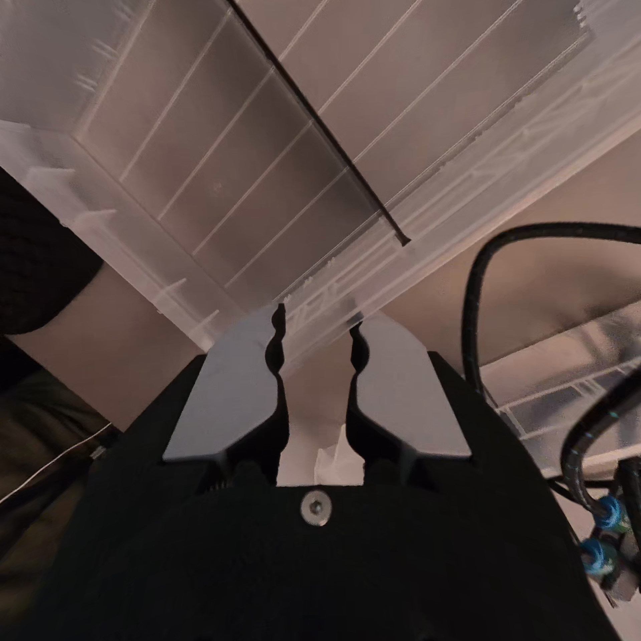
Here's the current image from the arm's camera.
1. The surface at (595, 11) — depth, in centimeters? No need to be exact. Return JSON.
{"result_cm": 13}
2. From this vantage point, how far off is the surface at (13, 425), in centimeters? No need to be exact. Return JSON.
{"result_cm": 33}
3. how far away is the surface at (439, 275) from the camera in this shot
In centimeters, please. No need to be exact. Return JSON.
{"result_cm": 20}
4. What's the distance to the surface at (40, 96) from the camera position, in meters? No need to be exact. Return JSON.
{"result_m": 0.16}
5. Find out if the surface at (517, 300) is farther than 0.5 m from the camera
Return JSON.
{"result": false}
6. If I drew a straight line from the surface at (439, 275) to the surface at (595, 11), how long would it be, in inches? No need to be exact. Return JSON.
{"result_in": 6}
